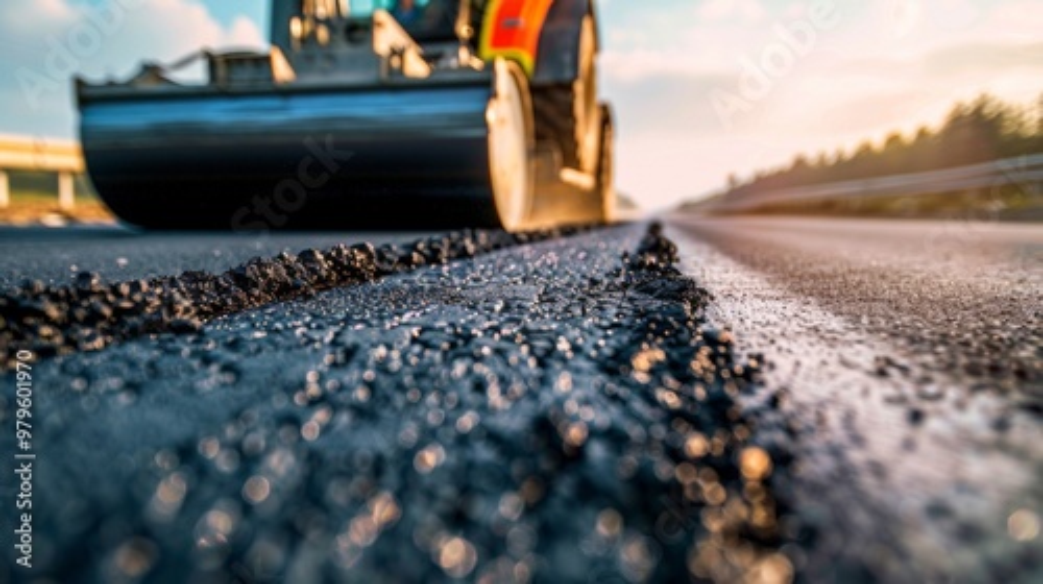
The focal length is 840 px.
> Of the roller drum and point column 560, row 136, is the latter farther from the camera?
yes
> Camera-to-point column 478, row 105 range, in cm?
401 centimetres
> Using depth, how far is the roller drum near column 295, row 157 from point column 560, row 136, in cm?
203 centimetres
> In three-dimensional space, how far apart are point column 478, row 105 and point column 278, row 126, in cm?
102 centimetres
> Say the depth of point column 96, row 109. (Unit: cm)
436 centimetres
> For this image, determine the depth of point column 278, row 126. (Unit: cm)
417 centimetres
